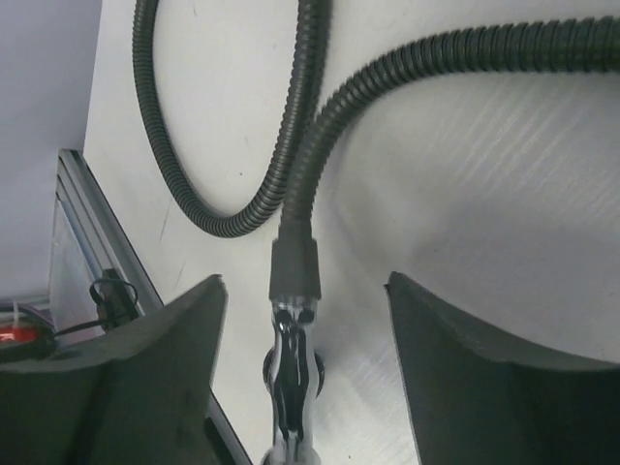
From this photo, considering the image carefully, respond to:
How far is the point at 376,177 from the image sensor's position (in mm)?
160

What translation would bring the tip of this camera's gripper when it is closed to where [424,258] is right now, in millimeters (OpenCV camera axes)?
(46, -9, -1)

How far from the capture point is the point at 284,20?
7.47 inches

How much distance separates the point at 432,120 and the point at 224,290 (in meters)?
0.103

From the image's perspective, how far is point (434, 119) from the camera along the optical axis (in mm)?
140

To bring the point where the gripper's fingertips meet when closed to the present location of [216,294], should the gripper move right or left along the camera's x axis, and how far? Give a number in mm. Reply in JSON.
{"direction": "left", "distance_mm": 32}

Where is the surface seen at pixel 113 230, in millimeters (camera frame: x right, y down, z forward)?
(-206, -7, 392)

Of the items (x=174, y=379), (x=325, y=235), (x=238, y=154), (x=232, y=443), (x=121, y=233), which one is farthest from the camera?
(x=121, y=233)

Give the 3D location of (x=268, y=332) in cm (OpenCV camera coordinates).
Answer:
(-2.5, 5.7, 22.5)

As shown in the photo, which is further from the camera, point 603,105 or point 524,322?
point 524,322

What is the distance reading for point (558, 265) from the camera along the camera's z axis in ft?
0.384

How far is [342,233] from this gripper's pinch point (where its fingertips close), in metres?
0.037

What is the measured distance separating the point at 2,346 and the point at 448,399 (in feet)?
1.104

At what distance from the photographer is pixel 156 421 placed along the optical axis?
0.083 meters

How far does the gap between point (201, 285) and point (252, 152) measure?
111 millimetres

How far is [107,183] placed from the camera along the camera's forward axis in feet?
1.296

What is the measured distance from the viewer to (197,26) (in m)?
0.245

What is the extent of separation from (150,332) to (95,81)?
400 millimetres

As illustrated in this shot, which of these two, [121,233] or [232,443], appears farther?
[121,233]

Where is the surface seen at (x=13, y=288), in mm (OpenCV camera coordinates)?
(-469, 80, 589)

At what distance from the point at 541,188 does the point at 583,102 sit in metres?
0.027

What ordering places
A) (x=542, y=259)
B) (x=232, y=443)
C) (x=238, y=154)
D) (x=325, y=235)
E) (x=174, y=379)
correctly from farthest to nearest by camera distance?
(x=232, y=443) > (x=238, y=154) > (x=325, y=235) > (x=542, y=259) > (x=174, y=379)

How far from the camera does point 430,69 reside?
133mm

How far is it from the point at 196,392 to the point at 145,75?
256mm

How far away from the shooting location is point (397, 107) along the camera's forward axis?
0.492ft

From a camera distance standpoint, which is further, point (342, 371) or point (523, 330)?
point (342, 371)

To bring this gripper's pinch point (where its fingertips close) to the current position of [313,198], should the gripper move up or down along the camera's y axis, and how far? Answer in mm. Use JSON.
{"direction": "up", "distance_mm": 34}
